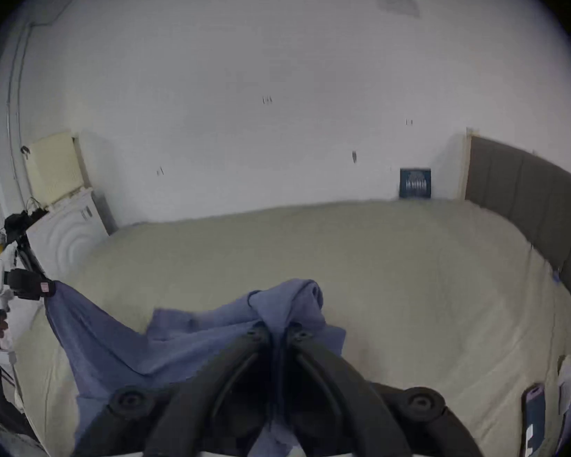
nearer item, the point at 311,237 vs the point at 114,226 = The point at 311,237
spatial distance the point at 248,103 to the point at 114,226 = 129.9 cm
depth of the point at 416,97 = 62.1 cm
